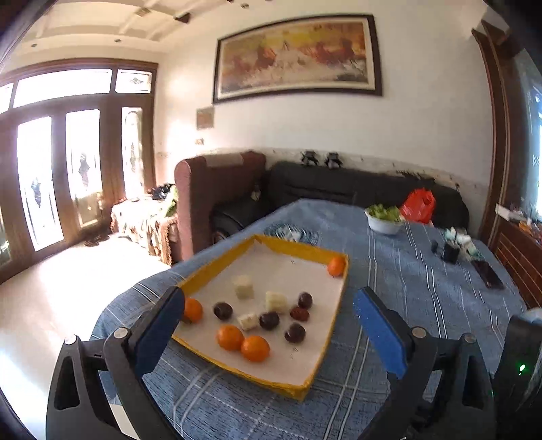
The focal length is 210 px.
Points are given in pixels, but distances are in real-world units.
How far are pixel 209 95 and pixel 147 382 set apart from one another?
9.247ft

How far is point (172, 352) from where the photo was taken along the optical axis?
8.32 inches

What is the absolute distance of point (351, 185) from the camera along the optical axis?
1.573 m

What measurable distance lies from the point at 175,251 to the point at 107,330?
5.110ft

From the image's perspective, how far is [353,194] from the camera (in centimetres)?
157.2

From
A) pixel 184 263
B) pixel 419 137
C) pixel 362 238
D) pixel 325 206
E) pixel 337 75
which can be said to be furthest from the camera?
pixel 337 75

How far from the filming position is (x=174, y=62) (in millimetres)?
2216

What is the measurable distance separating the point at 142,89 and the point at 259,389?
3811 millimetres

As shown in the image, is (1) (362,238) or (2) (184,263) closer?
(2) (184,263)

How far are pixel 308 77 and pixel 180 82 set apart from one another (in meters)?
1.953

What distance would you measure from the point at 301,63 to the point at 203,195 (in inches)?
63.46

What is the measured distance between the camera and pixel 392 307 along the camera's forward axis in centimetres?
31.5

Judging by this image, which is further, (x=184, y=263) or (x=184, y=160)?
(x=184, y=160)

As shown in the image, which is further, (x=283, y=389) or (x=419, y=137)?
(x=419, y=137)

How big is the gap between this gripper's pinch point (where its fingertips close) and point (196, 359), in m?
0.177

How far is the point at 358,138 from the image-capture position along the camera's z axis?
1.632 metres

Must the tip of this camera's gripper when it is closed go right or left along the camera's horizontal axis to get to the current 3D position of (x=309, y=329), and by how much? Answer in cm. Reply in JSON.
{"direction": "right", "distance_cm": 5.8}

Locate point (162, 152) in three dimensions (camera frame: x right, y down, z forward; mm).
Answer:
(-1721, -1213, 2873)

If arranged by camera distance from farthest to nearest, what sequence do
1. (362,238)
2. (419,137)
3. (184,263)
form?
(419,137) → (362,238) → (184,263)

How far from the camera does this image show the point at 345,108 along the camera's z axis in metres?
1.586

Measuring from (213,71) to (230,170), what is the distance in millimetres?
1633

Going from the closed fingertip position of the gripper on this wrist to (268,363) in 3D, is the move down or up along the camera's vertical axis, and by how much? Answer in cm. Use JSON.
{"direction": "down", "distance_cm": 13.7}

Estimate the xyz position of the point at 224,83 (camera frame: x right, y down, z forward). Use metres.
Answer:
(-0.555, -1.747, 2.033)

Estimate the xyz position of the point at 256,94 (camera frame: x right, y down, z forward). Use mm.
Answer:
(-145, -1439, 1915)

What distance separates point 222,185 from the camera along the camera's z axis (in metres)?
1.601

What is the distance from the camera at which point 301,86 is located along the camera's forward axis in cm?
167.9

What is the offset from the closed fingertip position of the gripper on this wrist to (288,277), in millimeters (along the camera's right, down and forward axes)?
(36, 64, 279)
